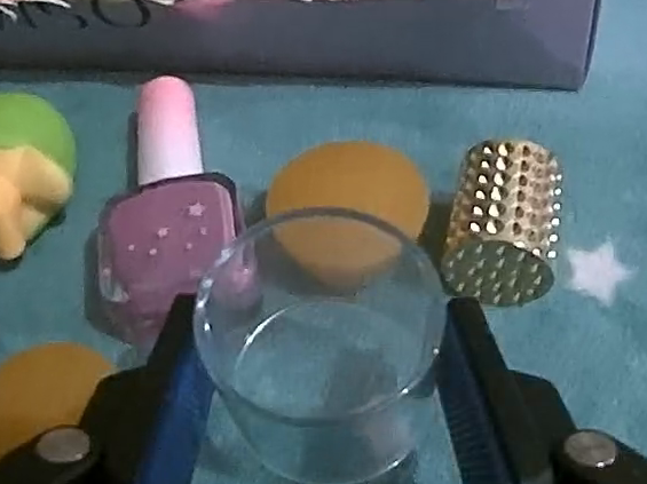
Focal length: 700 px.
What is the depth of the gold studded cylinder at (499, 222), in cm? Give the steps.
Actual span ~ 2.4 cm
Endpoints: (448, 215), (558, 230)
Span in the image = sqrt((558 - 448)**2 + (230 - 215)**2) = 111 px
Distance from the camera = focal length * actual span / span in the image = 700 * 2.4 / 111 = 15.1 cm
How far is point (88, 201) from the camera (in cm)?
18.8
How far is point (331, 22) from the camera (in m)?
0.19
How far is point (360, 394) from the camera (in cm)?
12.6
